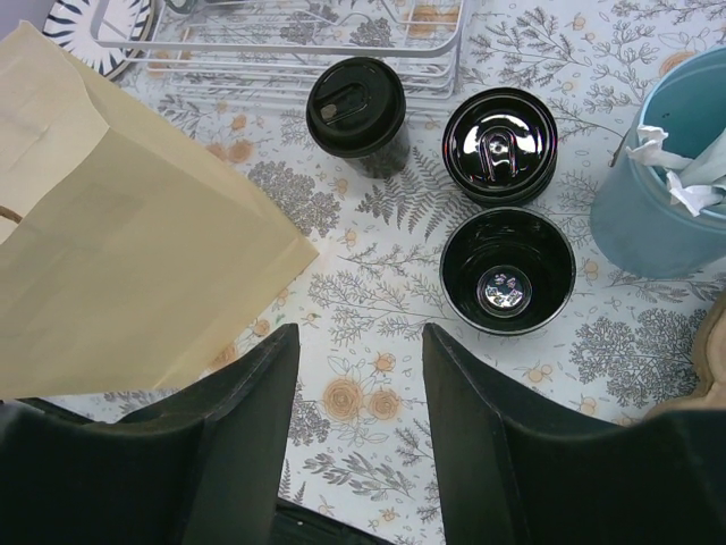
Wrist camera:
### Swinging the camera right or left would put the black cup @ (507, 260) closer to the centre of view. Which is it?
Right

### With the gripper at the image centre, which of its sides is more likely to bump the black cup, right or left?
Right

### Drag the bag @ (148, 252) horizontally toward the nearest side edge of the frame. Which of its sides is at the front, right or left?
Left

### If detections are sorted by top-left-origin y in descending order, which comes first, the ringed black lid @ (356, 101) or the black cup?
The black cup

